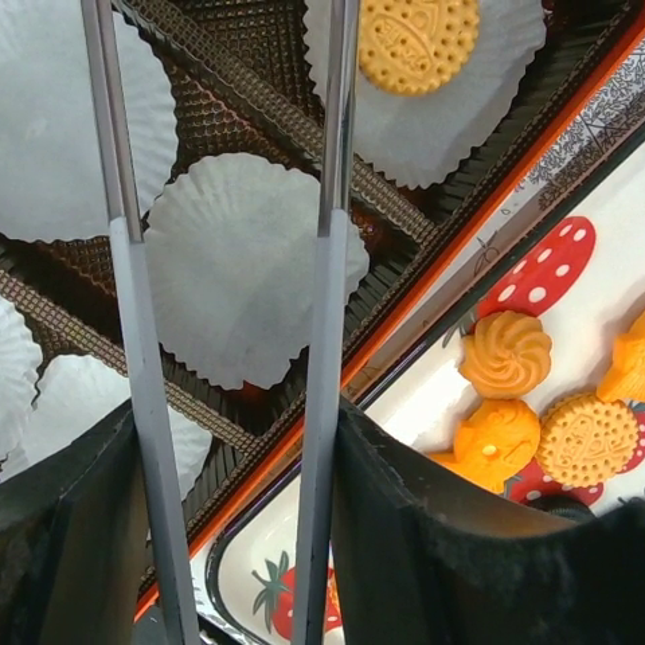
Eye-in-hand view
**Question:** A stop to keep the golden round cookie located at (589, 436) from being shoved away by the gripper should go on which side of the golden round cookie, left or right, in the camera's view?
**Answer:** Right.

**Question:** Which side of the golden round cookie do I nudge, left or right, so it ends up closer to the middle of the image?
**Answer:** Right.

